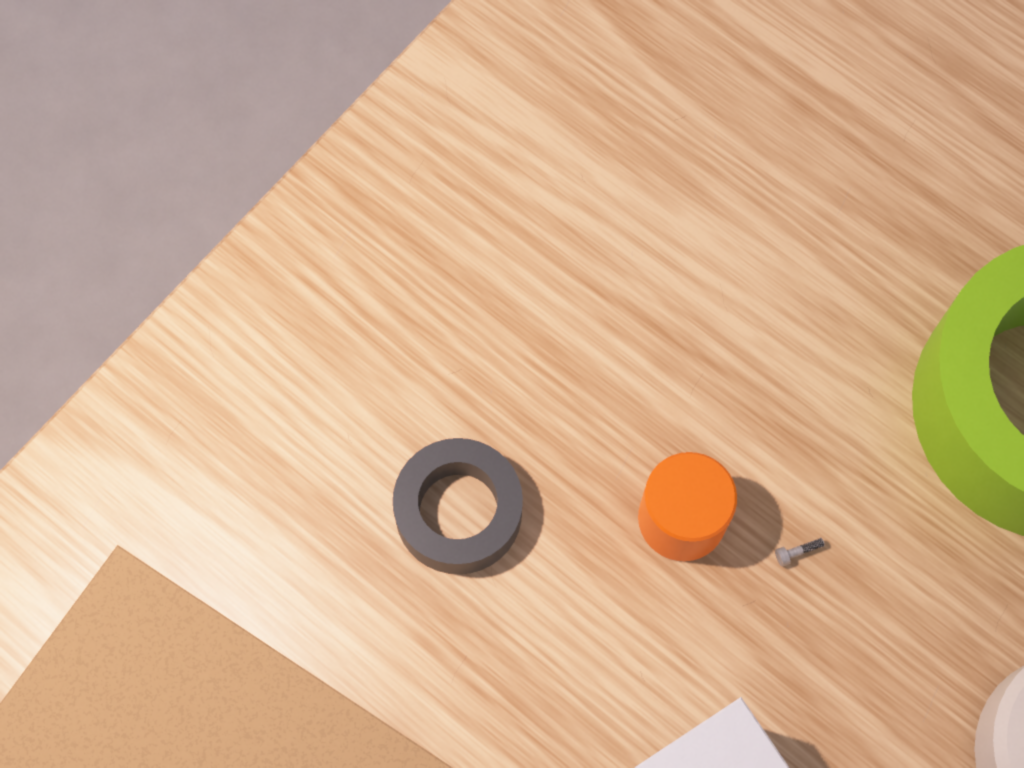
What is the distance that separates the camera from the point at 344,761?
0.650m

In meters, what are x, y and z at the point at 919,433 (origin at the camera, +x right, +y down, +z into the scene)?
(0.170, 0.021, 0.719)

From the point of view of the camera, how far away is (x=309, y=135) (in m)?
1.688

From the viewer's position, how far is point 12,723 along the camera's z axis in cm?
65.4

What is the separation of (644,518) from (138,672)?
0.206 m

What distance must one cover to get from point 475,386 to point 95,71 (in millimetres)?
1103

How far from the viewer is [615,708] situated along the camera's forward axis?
26.97 inches

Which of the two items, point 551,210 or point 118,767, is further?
point 551,210

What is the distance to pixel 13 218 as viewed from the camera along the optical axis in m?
1.657

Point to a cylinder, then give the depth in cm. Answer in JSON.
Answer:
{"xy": [687, 506], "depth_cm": 67.4}

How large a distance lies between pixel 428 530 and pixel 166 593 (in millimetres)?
105

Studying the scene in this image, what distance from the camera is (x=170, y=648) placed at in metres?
0.663

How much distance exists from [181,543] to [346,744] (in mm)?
115

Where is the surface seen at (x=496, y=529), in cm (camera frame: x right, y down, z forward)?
(-0.6, 5.8, 68.9)

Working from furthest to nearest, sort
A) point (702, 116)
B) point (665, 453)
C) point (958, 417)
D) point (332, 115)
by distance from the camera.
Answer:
point (332, 115)
point (702, 116)
point (665, 453)
point (958, 417)

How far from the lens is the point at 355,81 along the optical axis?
170.7 centimetres

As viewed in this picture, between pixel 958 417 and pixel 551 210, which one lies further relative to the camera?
pixel 551 210

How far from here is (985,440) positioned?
0.672 metres
